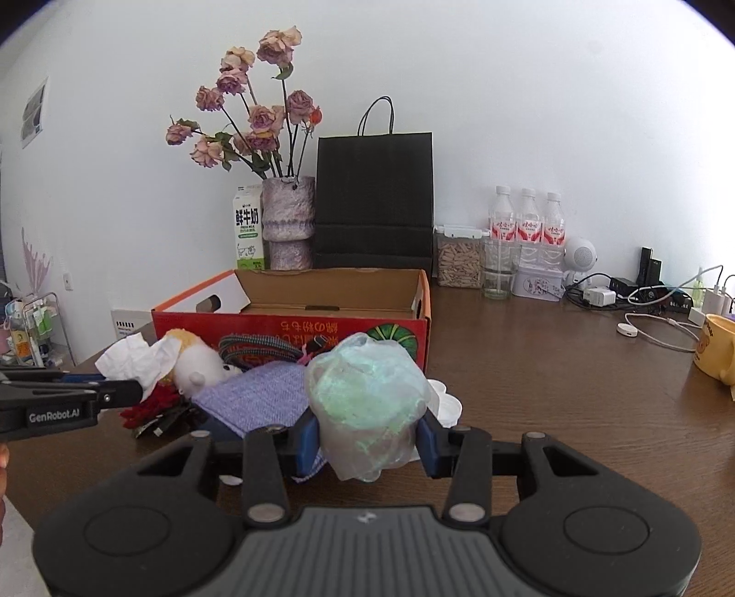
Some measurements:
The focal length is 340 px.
pixel (611, 192) camera depth ... 63.8 cm
the crinkled plastic bag at (368, 404) distance from viewpoint ... 12.0 cm
viewer distance to pixel (512, 380) ... 35.5 cm
pixel (183, 269) depth value ... 98.3 cm
